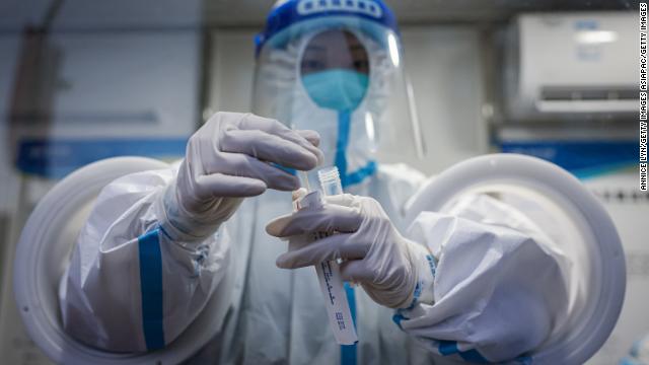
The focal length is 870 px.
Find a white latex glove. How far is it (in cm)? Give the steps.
Pixel: (359, 248)
Edges: (278, 218), (432, 281)
Apparent size = √((432 − 278)² + (281 − 218)²) = 166 px
Real size ≈ 16.0 cm
Distance = focal length × real size ÷ apparent size = 870 × 16.0 ÷ 166 = 83.9 cm
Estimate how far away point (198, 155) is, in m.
0.840
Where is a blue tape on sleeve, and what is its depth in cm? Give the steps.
Pixel: (151, 289)
Edges: (149, 232), (154, 349)
Apparent size = √((154 − 149)² + (349 − 232)²) = 117 px
Real size ≈ 12.0 cm
Distance = focal length × real size ÷ apparent size = 870 × 12.0 ÷ 117 = 89.2 cm
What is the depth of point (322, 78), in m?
1.108
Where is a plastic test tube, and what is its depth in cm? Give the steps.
Pixel: (330, 267)
Edges: (317, 171), (342, 344)
Apparent size = √((342 − 317)² + (344 − 171)²) = 175 px
Real size ≈ 16.0 cm
Distance = focal length × real size ÷ apparent size = 870 × 16.0 ÷ 175 = 79.5 cm
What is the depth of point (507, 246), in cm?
88.3
